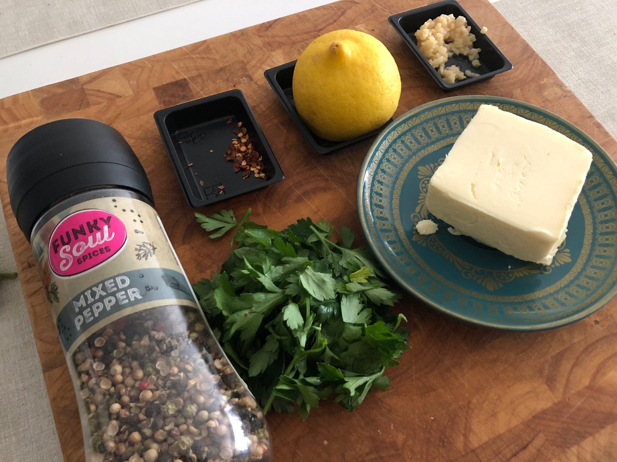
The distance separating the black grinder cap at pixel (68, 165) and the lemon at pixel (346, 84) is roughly 15.9 centimeters.
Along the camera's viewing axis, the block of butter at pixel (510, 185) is 34.1 centimeters out.
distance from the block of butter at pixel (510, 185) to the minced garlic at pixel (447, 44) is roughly 14.7 centimeters
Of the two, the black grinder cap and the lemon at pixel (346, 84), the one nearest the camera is the black grinder cap.
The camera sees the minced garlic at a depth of 44.1 centimeters.
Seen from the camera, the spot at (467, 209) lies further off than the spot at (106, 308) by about 4.5 centimeters.
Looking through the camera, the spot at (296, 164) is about 40.2 centimeters away.
